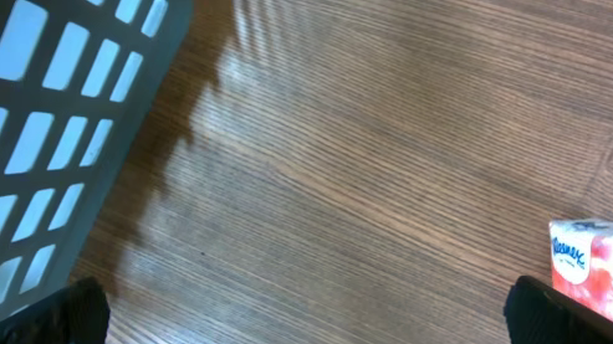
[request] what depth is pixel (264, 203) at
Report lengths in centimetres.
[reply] 24.3 centimetres
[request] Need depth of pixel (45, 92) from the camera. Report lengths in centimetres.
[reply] 15.2 centimetres
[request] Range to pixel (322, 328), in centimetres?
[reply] 23.7 centimetres
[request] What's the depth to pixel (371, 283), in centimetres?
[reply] 23.2 centimetres
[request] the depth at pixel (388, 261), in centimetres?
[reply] 23.1 centimetres
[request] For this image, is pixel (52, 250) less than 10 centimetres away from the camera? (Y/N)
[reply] N
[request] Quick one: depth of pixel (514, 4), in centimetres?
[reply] 21.7 centimetres
